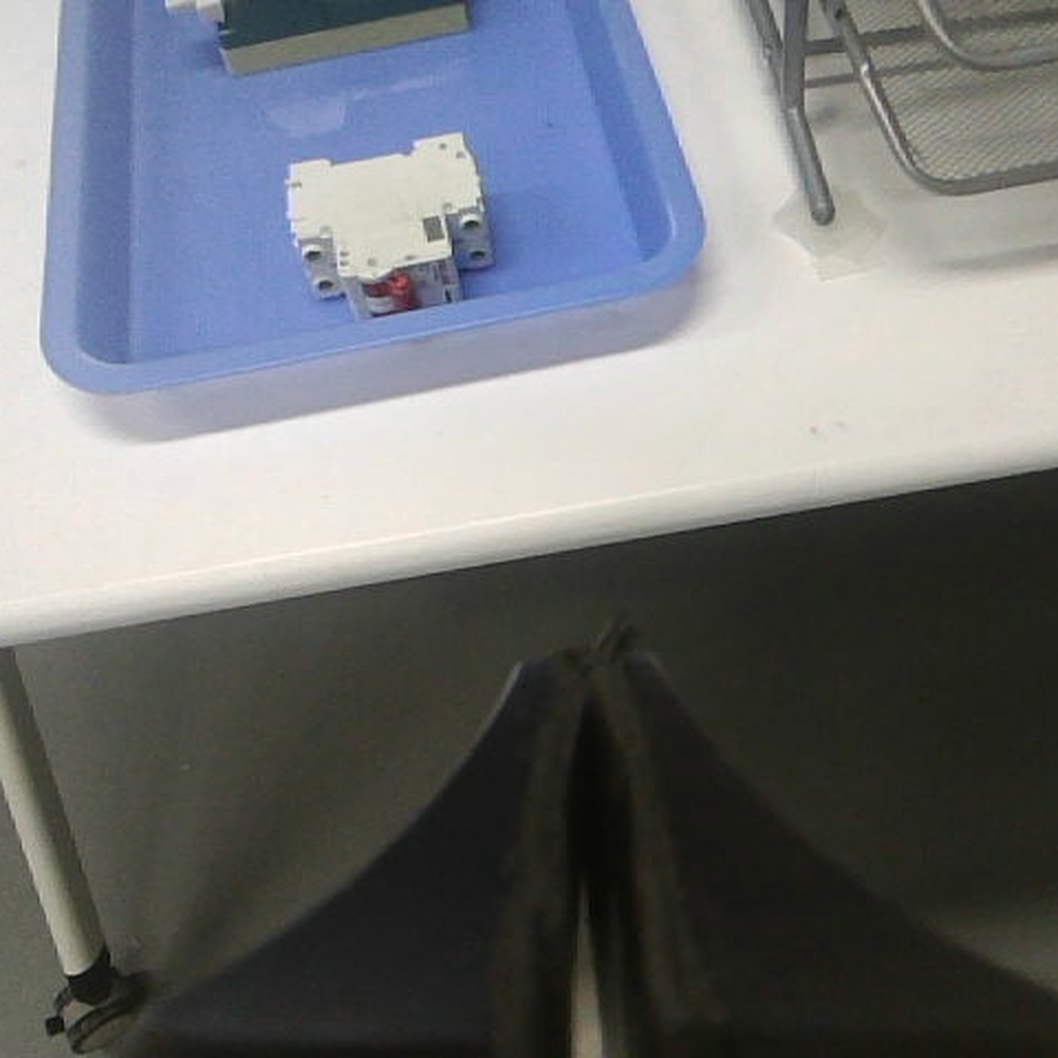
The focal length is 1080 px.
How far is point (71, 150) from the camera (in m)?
0.47
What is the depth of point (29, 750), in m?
0.79
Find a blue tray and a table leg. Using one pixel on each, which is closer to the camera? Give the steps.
Blue tray: pixel (175, 281), depth ≈ 46.0 cm
Table leg: pixel (95, 1003), depth ≈ 103.7 cm
Compare the depths: 46.0 < 103.7
Closer: blue tray
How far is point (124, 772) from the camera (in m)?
1.17
